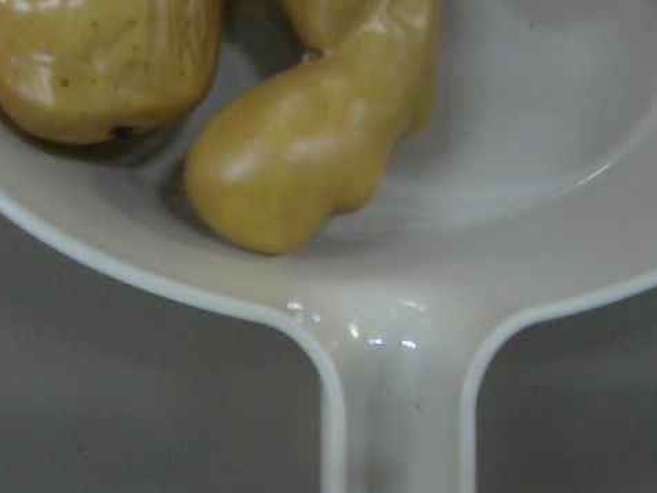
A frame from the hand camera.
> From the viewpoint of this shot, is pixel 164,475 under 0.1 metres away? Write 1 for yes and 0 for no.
0
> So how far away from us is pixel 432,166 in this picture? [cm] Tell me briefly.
The camera sees pixel 432,166 at a depth of 19.0 centimetres.
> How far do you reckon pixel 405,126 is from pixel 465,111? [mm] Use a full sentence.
The vector from pixel 405,126 to pixel 465,111 has a length of 32 millimetres.
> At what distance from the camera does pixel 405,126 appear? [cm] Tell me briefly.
The distance from the camera to pixel 405,126 is 16.6 centimetres.
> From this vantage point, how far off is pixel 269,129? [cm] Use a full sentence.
Seen from the camera, pixel 269,129 lies at a depth of 15.0 centimetres.
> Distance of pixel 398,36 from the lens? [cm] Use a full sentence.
Seen from the camera, pixel 398,36 lies at a depth of 15.4 centimetres.
